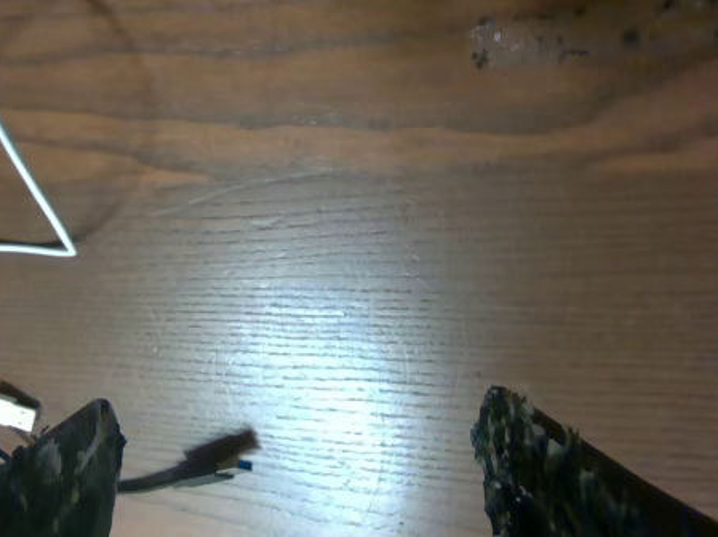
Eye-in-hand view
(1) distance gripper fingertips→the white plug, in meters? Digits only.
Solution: 0.242
